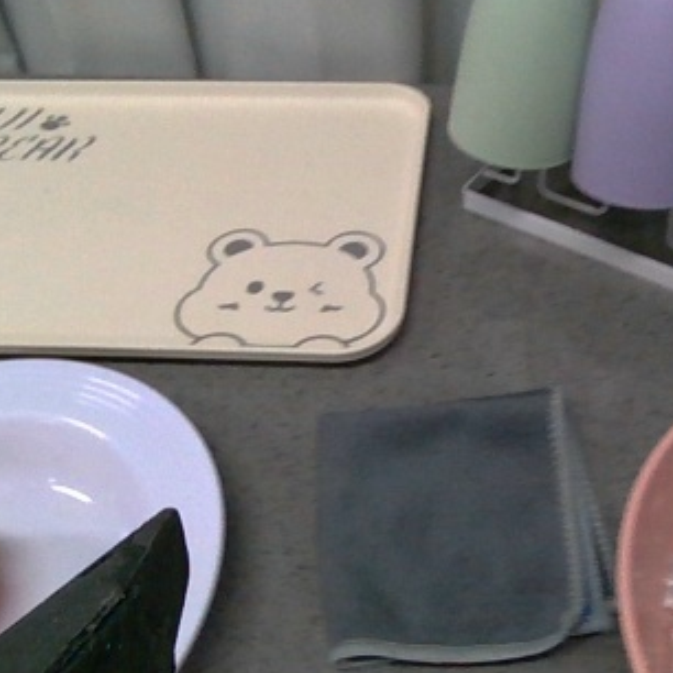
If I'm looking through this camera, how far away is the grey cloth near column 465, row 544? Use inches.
14.8
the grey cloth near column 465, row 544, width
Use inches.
4.8
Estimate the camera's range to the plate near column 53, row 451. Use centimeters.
41.3
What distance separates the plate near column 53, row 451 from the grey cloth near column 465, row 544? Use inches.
7.9
